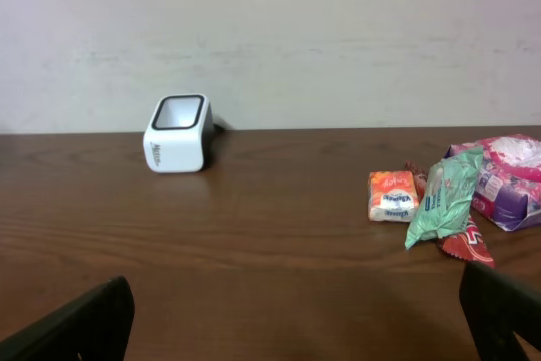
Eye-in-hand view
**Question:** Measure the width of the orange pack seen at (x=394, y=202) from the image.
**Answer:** 5.3 cm

